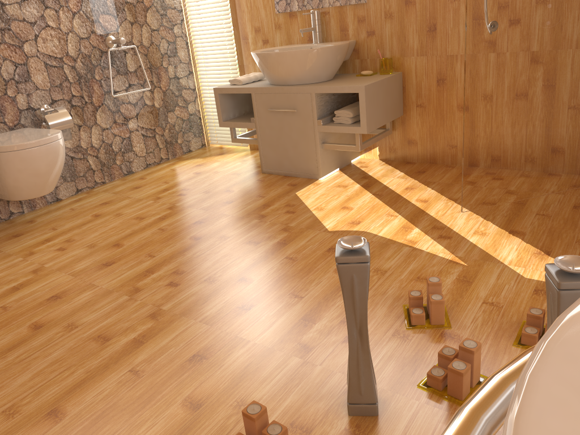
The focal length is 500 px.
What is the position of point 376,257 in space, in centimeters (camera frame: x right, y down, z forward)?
(36, 17, 209)

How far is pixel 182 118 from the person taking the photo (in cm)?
402

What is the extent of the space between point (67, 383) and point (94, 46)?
8.21 ft

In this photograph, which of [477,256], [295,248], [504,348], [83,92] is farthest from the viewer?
[83,92]

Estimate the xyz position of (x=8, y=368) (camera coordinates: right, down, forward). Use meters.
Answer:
(-0.92, 0.49, 1.65)

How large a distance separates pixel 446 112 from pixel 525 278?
148 cm

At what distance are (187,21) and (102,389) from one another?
3185mm

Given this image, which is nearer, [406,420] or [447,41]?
[406,420]

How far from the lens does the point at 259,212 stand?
2724 mm

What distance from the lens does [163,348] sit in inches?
65.3

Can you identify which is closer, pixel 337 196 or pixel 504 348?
pixel 504 348

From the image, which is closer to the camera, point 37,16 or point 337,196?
point 337,196

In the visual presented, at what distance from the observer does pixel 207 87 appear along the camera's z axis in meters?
4.10

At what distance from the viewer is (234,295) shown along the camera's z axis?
6.31 feet

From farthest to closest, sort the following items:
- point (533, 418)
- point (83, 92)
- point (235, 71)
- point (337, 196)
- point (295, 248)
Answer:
1. point (235, 71)
2. point (83, 92)
3. point (337, 196)
4. point (295, 248)
5. point (533, 418)

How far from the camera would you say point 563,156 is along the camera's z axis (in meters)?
2.40

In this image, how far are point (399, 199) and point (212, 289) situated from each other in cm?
119

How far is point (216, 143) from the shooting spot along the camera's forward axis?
4246mm

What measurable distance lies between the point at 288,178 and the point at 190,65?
4.82 feet

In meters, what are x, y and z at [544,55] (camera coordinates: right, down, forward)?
(1.11, -0.71, 2.19)

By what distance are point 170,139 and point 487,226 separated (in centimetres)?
258

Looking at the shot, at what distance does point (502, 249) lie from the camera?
204cm

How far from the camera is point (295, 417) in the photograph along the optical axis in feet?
4.30
